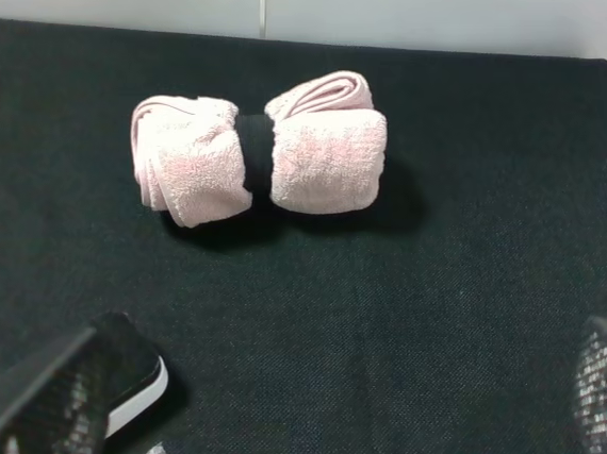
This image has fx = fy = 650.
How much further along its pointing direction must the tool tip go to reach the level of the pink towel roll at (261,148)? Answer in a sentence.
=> Ignoring sideways offset, the pink towel roll at (261,148) is ahead of the fingertips along the tool axis by 33.7 centimetres.
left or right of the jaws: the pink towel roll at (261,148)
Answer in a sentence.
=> In the photo, the pink towel roll at (261,148) is found to the left of the gripper.
